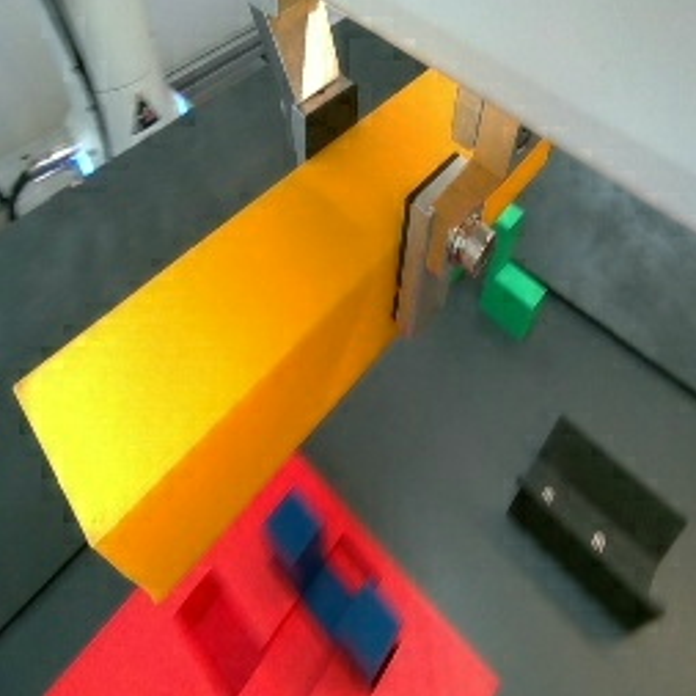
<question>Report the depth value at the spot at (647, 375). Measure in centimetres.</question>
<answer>49.2</answer>
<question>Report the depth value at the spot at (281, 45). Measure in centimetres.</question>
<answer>13.1</answer>
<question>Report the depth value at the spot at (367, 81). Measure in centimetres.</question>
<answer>56.3</answer>
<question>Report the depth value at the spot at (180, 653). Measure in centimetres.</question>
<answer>30.3</answer>
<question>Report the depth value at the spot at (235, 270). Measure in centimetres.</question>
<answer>12.0</answer>
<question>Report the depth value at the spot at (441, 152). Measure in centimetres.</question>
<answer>15.0</answer>
